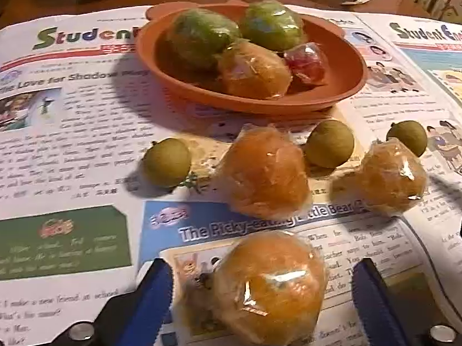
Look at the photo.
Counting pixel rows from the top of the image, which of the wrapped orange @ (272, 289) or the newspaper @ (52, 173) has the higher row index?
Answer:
The wrapped orange.
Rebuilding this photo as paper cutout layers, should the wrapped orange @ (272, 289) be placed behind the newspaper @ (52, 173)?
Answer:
No.
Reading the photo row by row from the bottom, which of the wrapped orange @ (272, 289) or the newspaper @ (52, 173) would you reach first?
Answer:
The wrapped orange.
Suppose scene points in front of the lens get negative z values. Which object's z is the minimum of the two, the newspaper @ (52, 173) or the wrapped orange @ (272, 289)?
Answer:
The newspaper.
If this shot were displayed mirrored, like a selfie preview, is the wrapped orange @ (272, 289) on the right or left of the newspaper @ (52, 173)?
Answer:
Left.
